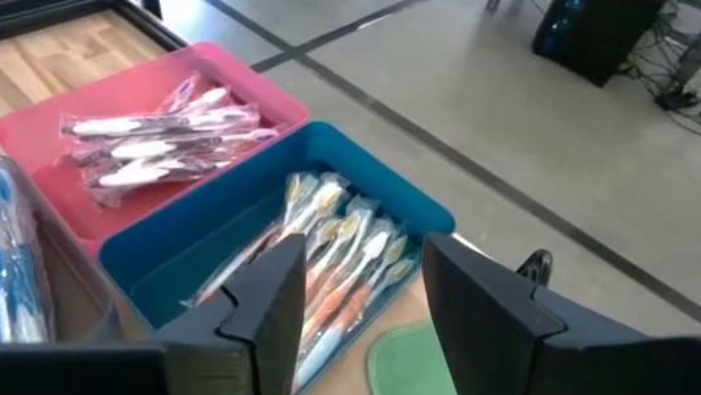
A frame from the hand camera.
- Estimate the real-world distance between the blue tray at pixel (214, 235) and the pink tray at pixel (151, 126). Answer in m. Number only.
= 0.134
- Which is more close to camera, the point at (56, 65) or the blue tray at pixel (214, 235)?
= blue tray at pixel (214, 235)
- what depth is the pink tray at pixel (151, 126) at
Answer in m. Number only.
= 0.434
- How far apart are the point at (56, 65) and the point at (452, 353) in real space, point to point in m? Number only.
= 0.641
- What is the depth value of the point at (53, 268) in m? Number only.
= 0.362
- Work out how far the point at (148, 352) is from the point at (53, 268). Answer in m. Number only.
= 0.408
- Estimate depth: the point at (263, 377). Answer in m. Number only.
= 0.067
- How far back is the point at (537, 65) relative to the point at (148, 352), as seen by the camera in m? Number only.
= 2.439
